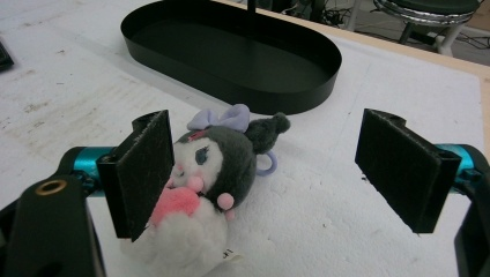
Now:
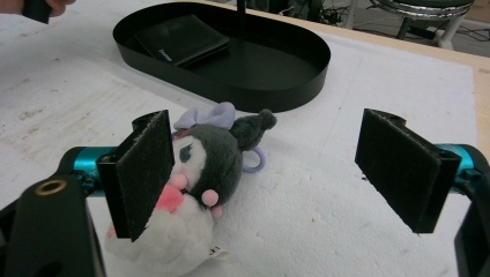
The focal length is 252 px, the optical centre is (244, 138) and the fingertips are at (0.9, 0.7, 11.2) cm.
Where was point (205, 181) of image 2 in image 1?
[221, 184]
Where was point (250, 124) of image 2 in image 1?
[265, 127]
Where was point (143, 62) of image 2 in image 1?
[151, 58]
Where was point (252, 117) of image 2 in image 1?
[266, 120]
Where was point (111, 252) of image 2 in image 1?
[126, 254]
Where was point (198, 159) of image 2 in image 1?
[214, 162]
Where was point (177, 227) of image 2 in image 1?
[195, 231]
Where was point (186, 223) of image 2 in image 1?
[203, 227]
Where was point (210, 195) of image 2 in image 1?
[226, 199]
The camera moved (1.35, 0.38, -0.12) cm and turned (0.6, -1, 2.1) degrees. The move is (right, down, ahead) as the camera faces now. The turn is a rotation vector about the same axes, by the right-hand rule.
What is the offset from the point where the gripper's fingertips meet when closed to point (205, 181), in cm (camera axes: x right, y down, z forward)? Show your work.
Same point in image 1: (221, 184)
Lens distortion: small
With the camera's turn undone = (221, 184) rotated by (-0.6, 1, -2.1) degrees = (227, 187)
Parallax in x = 227 - 205 = 22 px
Pixels from centre = 227 - 244 = -17 px
Depth = (focal length · move right - pixels from centre · move ahead) / parallax = (252 · 1.35 - (-17) · (-0.12)) / 22 = (340.2 - 2.04) / 22 = 338.16 / 22 = 15.4 cm
Right of the camera = (x - centre x) · depth / focal length = (205 - 244) · 15.4 / 252 = -2.4 cm
Down from the camera = (y - centre y) · depth / focal length = (181 - 138) · 15.4 / 252 = 2.6 cm
Offset = (right, down, depth) - fingertips = (-2.4, 2.6, 15.4) - (0.9, 0.7, 11.2) = (-3.3, 1.9, 4.2) cm
Between the fingers? no
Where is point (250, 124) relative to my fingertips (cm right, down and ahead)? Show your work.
Same point in image 1: (265, 127)
Lens distortion: small
With the camera's turn undone = (265, 127) rotated by (-0.6, 1, -2.1) degrees = (269, 129)
Parallax in x = 269 - 250 = 19 px
Pixels from centre = 269 - 244 = 25 px
Depth = (focal length · move right - pixels from centre · move ahead) / parallax = (252 · 1.35 - 25 · (-0.12)) / 19 = (340.2 - (-3)) / 19 = 343.2 / 19 = 18.1 cm
Right of the camera = (x - centre x) · depth / focal length = (250 - 244) · 18.1 / 252 = 0.4 cm
Down from the camera = (y - centre y) · depth / focal length = (124 - 138) · 18.1 / 252 = -1.0 cm
Offset = (right, down, depth) - fingertips = (0.4, -1.0, 18.1) - (0.9, 0.7, 11.2) = (-0.5, -1.7, 6.9) cm
Between the fingers? no
